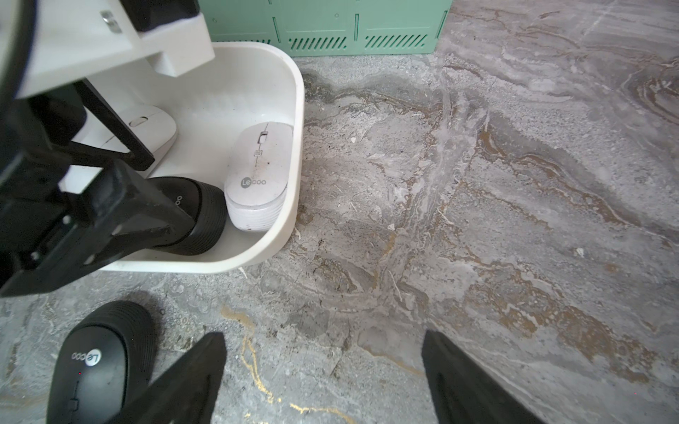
Query: is the surface at (283,108) more distant from the lens than the surface at (388,310)
(a) Yes (b) No
Result: a
Query: How far back from the lens is the surface at (299,288)?
(a) 53 mm (b) 373 mm (c) 194 mm (d) 101 mm
Result: c
Query: Please tell me the depth of the surface at (423,392) as seen from the camera.
(a) 39 mm (b) 103 mm (c) 167 mm (d) 64 mm
Result: c
Query: Estimate the camera's range to the surface at (278,196).
(a) 184 mm (b) 273 mm
Result: a
Query: Distance from the surface at (283,108) to the surface at (299,288)?
(a) 342 mm (b) 158 mm
Result: b
Query: Next, the distance between the surface at (388,310) and the surface at (423,392).
(a) 33 mm (b) 20 mm (c) 54 mm
Result: c
Query: In this image, is the surface at (85,387) over 98 mm away from the camera?
(a) Yes (b) No
Result: a
